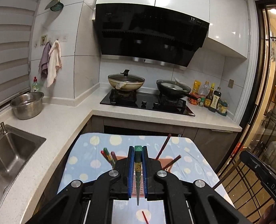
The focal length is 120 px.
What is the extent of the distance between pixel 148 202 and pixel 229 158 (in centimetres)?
120.7

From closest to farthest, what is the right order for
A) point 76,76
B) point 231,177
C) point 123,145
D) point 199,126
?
point 123,145
point 76,76
point 199,126
point 231,177

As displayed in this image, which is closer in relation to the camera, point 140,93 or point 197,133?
point 197,133

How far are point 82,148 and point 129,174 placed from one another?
534mm

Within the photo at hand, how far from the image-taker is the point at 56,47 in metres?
0.60

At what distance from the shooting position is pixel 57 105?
0.77 meters

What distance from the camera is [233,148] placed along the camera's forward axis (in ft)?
3.18

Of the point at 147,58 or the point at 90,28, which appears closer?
the point at 90,28

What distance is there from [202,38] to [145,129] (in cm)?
87.4

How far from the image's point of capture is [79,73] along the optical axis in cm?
78.6

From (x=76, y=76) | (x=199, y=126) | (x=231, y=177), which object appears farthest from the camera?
(x=231, y=177)

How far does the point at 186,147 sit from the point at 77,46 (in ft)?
3.05

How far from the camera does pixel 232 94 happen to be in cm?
102.5

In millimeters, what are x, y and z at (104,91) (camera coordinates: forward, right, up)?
(1185, -336, 206)

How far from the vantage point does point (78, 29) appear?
1.924 feet

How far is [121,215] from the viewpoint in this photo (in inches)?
10.98

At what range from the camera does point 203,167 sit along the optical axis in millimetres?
514

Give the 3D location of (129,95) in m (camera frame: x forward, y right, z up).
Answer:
(1.078, -0.076, 0.146)

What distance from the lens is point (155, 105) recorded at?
0.95 metres

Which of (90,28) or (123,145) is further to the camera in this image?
(90,28)

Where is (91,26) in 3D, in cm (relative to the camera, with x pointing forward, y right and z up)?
(74.8, -36.9, 68.3)

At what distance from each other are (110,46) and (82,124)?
80.3 centimetres

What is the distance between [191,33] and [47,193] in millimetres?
1280
